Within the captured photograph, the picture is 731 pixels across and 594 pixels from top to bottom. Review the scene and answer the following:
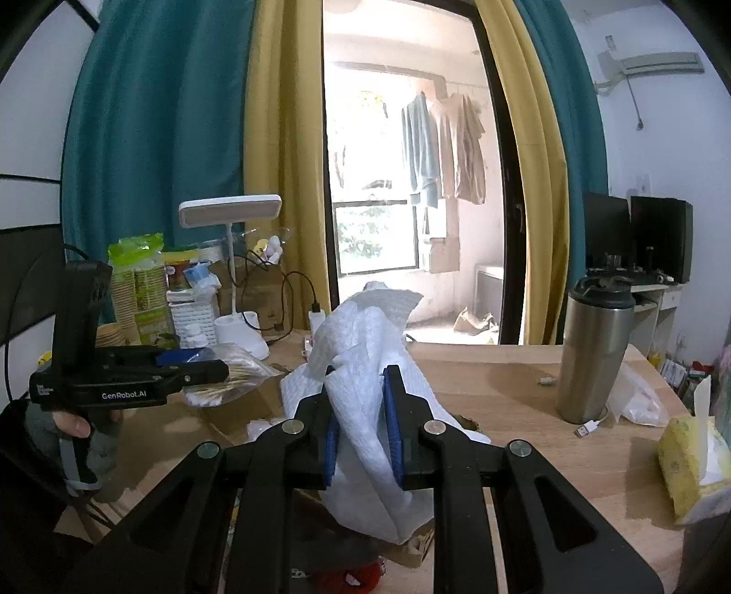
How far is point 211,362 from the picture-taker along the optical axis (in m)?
0.201

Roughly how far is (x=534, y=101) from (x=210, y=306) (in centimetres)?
115.2

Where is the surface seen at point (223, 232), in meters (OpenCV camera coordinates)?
(-0.391, -0.188, 0.716)

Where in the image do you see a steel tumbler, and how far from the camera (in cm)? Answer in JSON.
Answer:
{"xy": [594, 352], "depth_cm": 21.9}

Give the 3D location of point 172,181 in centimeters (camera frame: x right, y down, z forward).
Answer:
(-51.6, -32.1, 59.6)

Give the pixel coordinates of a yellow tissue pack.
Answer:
(690, 457)

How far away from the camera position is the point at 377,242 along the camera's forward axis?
97.53 inches

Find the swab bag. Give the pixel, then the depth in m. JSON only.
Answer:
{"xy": [242, 372], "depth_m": 0.224}

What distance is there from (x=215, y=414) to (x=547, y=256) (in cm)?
99.9

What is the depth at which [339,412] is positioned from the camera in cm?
9.3

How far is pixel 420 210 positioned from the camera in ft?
8.061

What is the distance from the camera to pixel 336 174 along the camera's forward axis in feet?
7.057

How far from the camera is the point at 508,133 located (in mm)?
932

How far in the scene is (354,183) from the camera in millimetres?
2210

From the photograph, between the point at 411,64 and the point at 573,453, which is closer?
the point at 573,453

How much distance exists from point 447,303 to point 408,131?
5.330 feet

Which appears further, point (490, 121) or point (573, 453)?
point (490, 121)

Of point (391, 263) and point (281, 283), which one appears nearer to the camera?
point (281, 283)

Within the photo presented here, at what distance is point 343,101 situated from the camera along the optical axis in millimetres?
1705

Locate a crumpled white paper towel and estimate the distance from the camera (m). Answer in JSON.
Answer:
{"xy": [370, 366], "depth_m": 0.118}

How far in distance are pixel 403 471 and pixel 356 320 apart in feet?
0.285
